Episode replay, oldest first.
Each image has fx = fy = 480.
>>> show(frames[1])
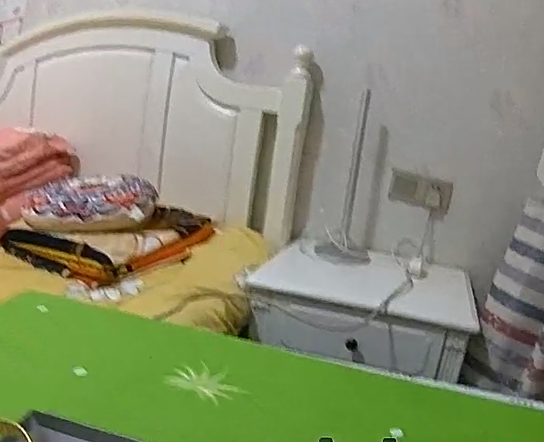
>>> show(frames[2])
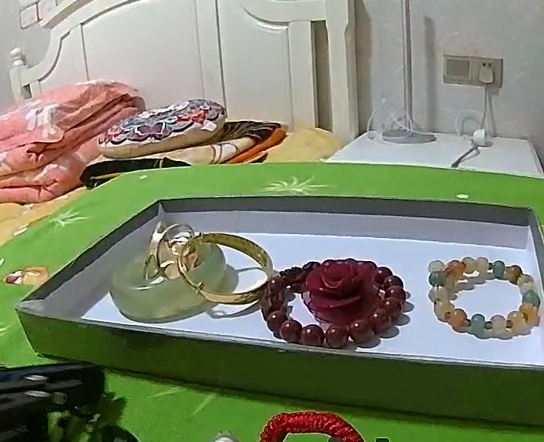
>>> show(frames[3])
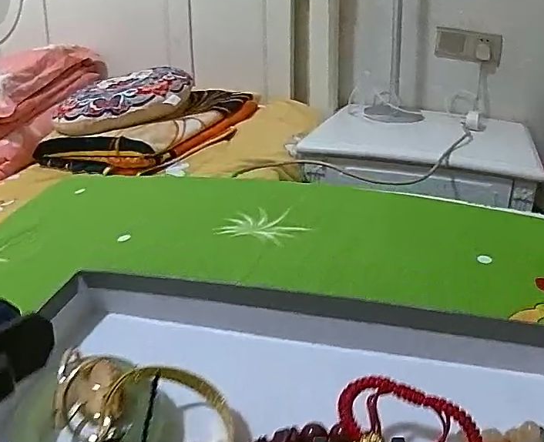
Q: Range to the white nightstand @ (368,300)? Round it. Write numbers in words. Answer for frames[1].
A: one hundred centimetres
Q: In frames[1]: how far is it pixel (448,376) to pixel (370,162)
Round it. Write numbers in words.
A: sixty-four centimetres
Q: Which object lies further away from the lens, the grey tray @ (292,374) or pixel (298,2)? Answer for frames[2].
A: pixel (298,2)
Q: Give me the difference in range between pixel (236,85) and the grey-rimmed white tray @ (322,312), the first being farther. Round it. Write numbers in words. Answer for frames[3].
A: one hundred nineteen centimetres
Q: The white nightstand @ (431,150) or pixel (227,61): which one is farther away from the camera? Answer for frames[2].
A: pixel (227,61)
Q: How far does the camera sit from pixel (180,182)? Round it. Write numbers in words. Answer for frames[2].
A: fifty-six centimetres
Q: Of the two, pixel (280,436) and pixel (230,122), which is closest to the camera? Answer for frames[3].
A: pixel (280,436)
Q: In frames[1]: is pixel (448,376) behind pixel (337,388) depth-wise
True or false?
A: true
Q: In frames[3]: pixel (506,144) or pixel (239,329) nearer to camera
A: pixel (239,329)
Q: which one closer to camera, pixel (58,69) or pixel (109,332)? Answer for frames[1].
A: pixel (109,332)
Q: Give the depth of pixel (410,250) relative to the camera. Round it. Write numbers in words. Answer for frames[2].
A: thirty-one centimetres
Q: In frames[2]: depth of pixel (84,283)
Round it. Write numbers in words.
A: thirty-one centimetres
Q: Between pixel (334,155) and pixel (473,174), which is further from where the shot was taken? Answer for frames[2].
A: pixel (334,155)
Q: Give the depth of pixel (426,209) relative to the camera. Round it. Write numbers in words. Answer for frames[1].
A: one hundred thirty centimetres
